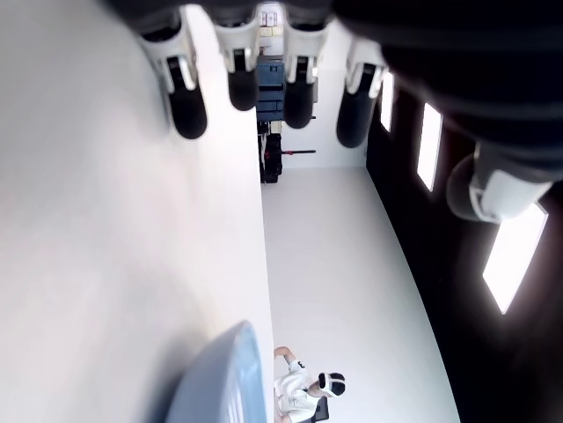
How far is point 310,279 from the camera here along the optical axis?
3440mm

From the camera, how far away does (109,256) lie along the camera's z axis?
0.080 m

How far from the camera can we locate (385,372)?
266.8 cm

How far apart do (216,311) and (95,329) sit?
0.515 feet

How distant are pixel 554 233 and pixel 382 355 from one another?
5.616 feet

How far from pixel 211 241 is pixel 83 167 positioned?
0.480ft

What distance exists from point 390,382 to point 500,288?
3.775 ft

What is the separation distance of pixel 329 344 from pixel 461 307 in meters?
1.147

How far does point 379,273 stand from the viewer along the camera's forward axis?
3.486 metres

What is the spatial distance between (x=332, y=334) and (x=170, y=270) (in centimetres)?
304.1

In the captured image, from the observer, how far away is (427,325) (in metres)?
3.001

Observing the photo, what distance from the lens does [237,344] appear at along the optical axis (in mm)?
113

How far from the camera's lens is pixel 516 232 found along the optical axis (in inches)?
76.24

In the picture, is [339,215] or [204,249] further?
[339,215]

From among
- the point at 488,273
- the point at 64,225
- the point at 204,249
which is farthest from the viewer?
the point at 488,273

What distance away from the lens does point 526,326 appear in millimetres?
1909

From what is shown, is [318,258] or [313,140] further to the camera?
[313,140]

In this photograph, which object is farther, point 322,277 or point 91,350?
point 322,277

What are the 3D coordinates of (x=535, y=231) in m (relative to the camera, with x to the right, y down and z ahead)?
(1.522, 0.078, 1.757)

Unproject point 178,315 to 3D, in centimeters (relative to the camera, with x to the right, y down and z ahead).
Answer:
(-4.0, 3.7, 13.5)

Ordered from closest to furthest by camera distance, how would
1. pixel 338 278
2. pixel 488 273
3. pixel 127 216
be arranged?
pixel 127 216 → pixel 488 273 → pixel 338 278

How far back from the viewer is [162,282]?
11.9cm

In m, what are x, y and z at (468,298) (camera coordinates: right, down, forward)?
(1.504, 0.639, 2.587)
